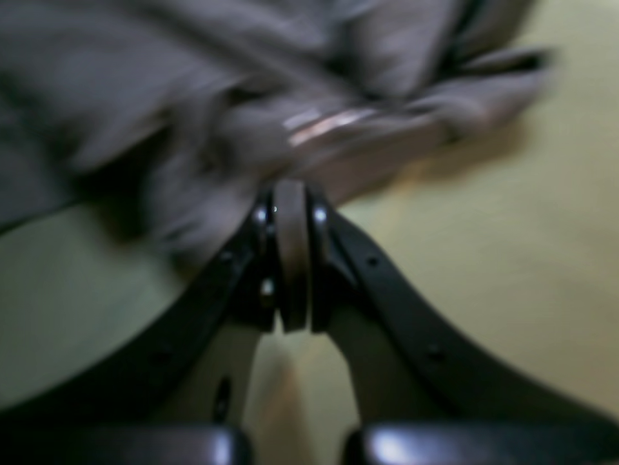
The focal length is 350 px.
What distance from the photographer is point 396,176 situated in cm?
19.7

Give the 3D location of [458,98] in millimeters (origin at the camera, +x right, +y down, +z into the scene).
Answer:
(72, -65, 172)

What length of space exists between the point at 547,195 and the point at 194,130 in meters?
0.193

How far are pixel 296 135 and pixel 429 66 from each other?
2.92 inches

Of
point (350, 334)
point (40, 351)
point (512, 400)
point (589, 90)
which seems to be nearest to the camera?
point (512, 400)

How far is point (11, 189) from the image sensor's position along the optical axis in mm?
184

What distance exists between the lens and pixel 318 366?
0.165m

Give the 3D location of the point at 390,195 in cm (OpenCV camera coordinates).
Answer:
(4.4, -2.0, 19.4)

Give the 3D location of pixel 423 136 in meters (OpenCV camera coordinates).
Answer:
(0.056, -0.047, 0.174)

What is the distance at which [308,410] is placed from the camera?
159 millimetres

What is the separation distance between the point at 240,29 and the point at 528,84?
6.06 inches

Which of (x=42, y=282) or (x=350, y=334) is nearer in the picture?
(x=350, y=334)

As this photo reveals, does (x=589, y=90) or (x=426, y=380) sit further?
(x=589, y=90)

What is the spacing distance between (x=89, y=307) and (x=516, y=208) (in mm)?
228

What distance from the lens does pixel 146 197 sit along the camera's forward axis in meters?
0.183

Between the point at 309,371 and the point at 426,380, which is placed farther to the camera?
the point at 309,371

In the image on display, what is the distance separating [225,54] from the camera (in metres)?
0.188

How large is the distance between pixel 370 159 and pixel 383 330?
12.4 centimetres

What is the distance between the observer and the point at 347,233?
0.303 ft

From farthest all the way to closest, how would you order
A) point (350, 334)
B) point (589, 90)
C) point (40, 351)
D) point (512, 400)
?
point (589, 90) > point (40, 351) > point (350, 334) > point (512, 400)

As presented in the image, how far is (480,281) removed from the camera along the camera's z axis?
0.182 m

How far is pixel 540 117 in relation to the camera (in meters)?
0.216

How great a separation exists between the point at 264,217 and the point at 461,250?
0.421 ft
